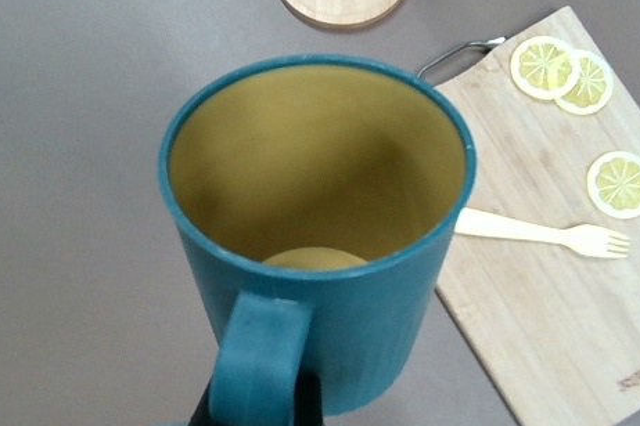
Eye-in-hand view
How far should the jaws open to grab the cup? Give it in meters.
approx. 0.065 metres

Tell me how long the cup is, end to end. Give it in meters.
approx. 0.112 metres

